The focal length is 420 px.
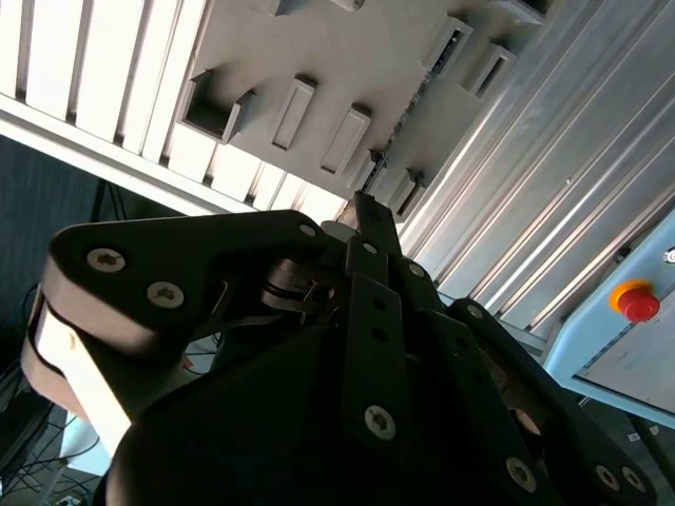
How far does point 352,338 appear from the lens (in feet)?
0.279

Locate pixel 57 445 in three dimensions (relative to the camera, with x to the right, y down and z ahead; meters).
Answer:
(-1.383, 0.971, 2.047)

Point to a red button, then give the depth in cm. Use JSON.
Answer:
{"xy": [638, 304], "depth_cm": 35.4}

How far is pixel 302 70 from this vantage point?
1.017 ft

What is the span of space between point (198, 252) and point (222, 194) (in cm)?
29.7

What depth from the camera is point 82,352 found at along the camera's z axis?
74 mm

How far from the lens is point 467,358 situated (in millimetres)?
93

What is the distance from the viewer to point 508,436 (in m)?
0.077

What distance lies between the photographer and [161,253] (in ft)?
0.285

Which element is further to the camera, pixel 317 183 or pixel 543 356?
pixel 543 356

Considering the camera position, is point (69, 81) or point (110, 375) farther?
point (69, 81)

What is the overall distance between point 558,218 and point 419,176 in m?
0.137

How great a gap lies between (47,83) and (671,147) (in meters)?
0.504

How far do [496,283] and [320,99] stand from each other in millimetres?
245

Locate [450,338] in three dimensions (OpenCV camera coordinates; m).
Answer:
(0.027, 0.021, 0.098)

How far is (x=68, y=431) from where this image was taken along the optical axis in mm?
1761

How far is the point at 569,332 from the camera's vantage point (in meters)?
0.399

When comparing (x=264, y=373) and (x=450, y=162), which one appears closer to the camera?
(x=264, y=373)
